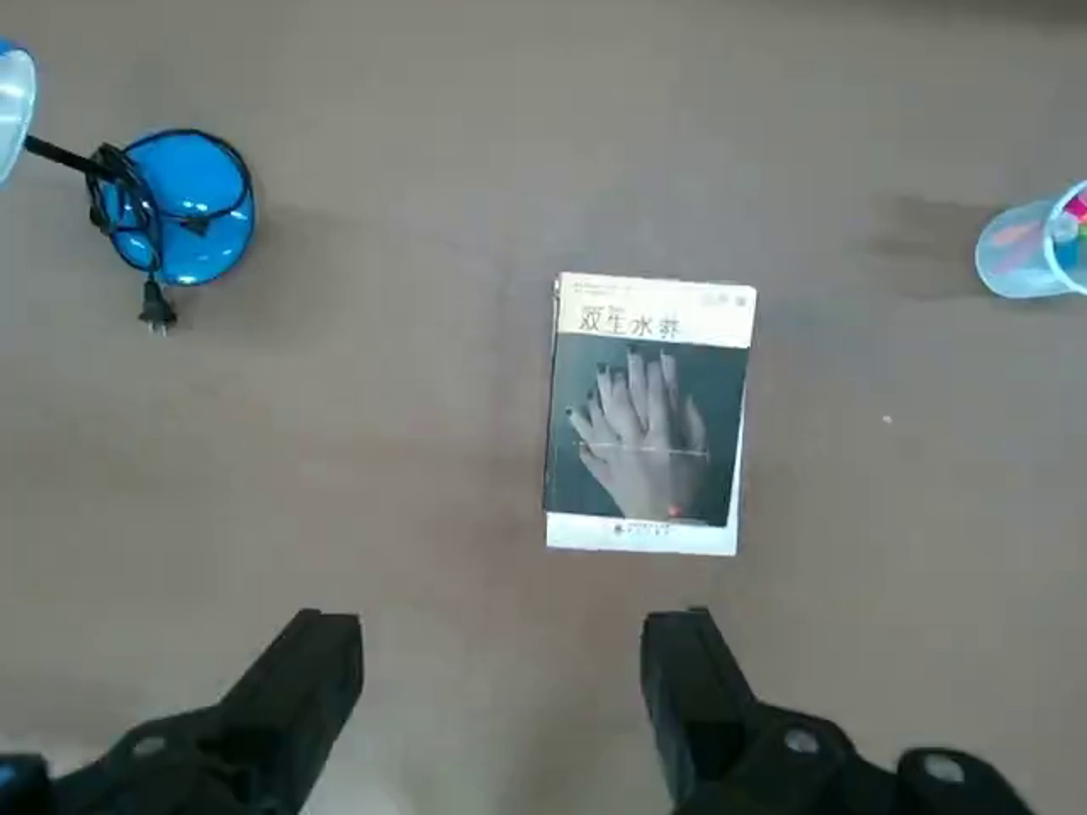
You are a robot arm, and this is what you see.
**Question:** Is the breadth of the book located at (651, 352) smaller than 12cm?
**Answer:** No

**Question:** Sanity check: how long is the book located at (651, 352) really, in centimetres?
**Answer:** It comes to about 24.2cm.

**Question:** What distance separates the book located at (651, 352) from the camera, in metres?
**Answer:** Looks like 0.568m.

